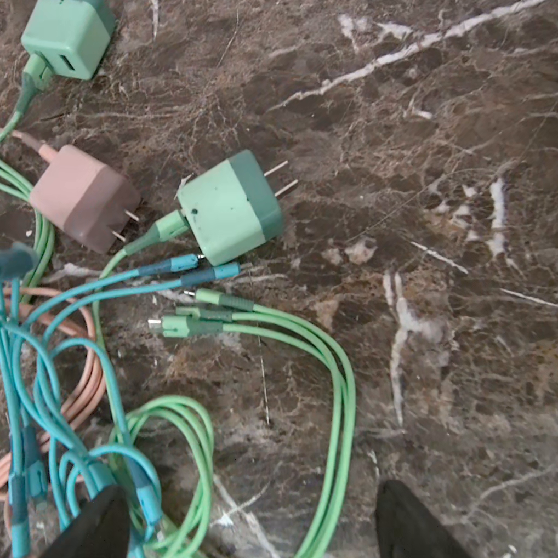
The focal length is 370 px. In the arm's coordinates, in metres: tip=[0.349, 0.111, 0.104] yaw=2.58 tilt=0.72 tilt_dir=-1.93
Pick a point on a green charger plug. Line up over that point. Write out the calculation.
Green charger plug: at (231, 209)
Going straight down, the gripper lands at: (281, 446)
Error right in the picture ≈ -0.020 m
Error up in the picture ≈ 0.107 m
Picture right, in the arm's axes = (cos(yaw), sin(yaw)) = (cos(2.58), sin(2.58)) = (-0.846, 0.533)
Picture up, in the arm's axes = (-sin(yaw), cos(yaw)) = (-0.533, -0.846)
Move = error right × picture right + error up × picture up = -0.020 × (-0.846, 0.533) + 0.107 × (-0.533, -0.846) = (-0.040, -0.101) m
Goal = tip + move = (0.349, 0.111) + (-0.040, -0.101) = (0.309, 0.010) m
Length of the move = √((-0.040)² + (-0.101)²) = 0.109 m
Already lined up (within 0.02 m)? 0.109 ≥ 0.02, so no
